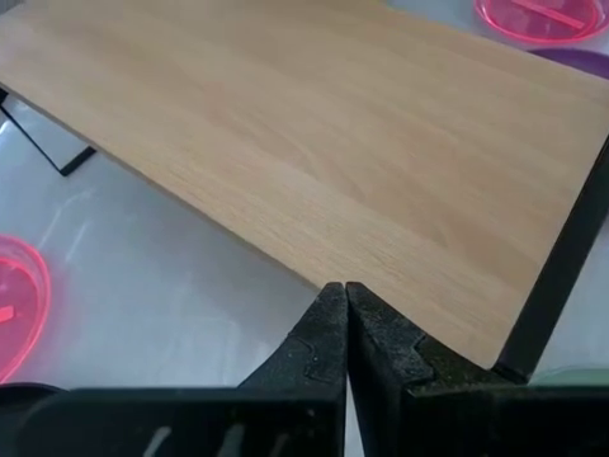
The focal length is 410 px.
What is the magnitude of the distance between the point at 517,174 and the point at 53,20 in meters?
0.340

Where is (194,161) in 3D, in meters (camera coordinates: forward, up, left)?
(0.229, 0.037, 0.061)

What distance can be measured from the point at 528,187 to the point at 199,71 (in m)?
0.210

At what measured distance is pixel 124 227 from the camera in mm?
391

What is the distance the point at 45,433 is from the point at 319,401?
0.024 metres

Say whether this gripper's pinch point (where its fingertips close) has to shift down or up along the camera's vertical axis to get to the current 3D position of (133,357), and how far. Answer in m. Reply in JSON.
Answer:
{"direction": "down", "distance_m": 0.083}

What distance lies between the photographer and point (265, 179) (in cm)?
22.1

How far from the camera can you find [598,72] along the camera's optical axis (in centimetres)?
42.9

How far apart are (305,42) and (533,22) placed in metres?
0.369

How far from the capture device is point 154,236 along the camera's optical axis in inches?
15.10

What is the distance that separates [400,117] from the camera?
0.240 m

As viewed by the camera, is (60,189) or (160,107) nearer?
(160,107)

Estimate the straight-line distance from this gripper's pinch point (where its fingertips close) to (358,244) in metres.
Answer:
0.092

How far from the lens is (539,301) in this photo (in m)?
0.142

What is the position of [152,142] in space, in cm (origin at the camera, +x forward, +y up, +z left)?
(23.7, 4.9, 8.7)

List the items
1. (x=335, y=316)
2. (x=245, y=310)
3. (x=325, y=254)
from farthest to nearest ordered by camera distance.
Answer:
(x=245, y=310)
(x=325, y=254)
(x=335, y=316)

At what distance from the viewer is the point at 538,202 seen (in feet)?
0.673

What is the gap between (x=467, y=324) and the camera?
17.5cm

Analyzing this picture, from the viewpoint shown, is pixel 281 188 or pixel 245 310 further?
pixel 245 310

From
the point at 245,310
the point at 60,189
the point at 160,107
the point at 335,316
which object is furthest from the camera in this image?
the point at 60,189

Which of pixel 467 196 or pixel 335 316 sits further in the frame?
pixel 467 196

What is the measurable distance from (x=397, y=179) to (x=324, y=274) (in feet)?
0.226

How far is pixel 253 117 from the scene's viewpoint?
0.246 metres

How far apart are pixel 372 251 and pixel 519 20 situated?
1.504ft

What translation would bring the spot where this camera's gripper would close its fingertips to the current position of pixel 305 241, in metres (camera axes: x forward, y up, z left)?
(0.090, 0.014, 0.011)

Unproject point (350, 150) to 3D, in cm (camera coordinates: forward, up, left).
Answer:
(23.0, 4.4, -2.6)

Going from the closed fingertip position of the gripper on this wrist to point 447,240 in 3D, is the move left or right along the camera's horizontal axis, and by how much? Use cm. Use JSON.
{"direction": "right", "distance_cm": 5.8}
